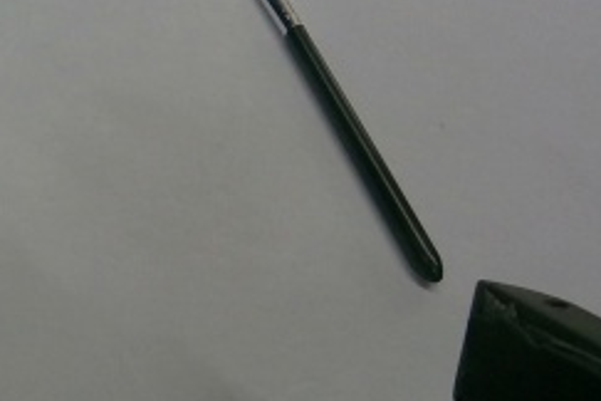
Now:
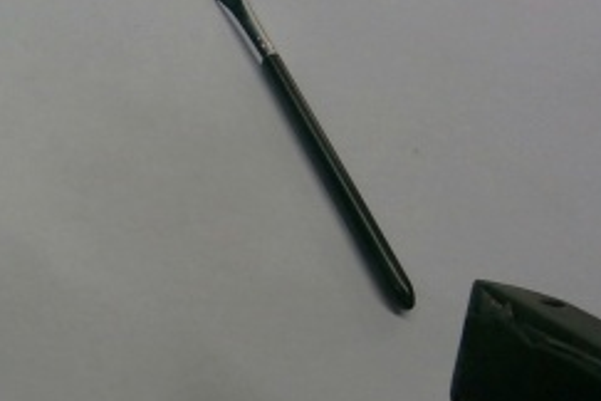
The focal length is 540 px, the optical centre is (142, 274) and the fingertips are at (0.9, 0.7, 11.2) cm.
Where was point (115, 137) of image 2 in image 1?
[133, 108]
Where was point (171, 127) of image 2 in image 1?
[193, 98]
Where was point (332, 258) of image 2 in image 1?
[358, 231]
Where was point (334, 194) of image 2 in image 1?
[362, 170]
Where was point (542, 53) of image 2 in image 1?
[570, 30]
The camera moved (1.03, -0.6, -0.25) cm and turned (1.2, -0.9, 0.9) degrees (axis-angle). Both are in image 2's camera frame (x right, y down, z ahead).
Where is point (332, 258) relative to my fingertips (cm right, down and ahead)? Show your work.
Same point in image 1: (358, 231)
Lens distortion: small
With the camera's turn undone = (358, 231) rotated by (-1.2, 0.9, -0.9) degrees = (367, 239)
Shift in x = 367 - 332 = 35 px
Pixels from centre = 367 - 142 = 225 px
Depth = (focal length * move right - pixels from centre * move ahead) / shift = (540 * 1.03 - 225 * (-0.25)) / 35 = (556.2 - (-56.25)) / 35 = 612.45 / 35 = 17.5 cm
Right of the camera = (x - centre x) * depth / focal length = (332 - 142) * 17.5 / 540 = 6.2 cm
Down from the camera = (y - centre y) * depth / focal length = (258 - 274) * 17.5 / 540 = -0.5 cm
From the fingertips = (right, down, depth) - fingertips = (6.2, -0.5, 17.5) - (0.9, 0.7, 11.2) = (5.3, -1.2, 6.3) cm
Would the fingertips close on that exact spot? no
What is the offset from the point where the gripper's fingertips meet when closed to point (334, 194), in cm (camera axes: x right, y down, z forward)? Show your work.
Same point in image 1: (362, 170)
Lens distortion: small
With the camera's turn undone = (362, 170) rotated by (-1.2, 0.9, -0.9) degrees = (369, 178)
Shift in x = 369 - 334 = 35 px
Pixels from centre = 369 - 142 = 227 px
Depth = (focal length * move right - pixels from centre * move ahead) / shift = (540 * 1.03 - 227 * (-0.25)) / 35 = (556.2 - (-56.75)) / 35 = 612.95 / 35 = 17.5 cm
Right of the camera = (x - centre x) * depth / focal length = (334 - 142) * 17.5 / 540 = 6.2 cm
Down from the camera = (y - centre y) * depth / focal length = (194 - 274) * 17.5 / 540 = -2.6 cm
From the fingertips = (right, down, depth) - fingertips = (6.2, -2.6, 17.5) - (0.9, 0.7, 11.2) = (5.3, -3.3, 6.3) cm
Would the fingertips close on that exact spot? no
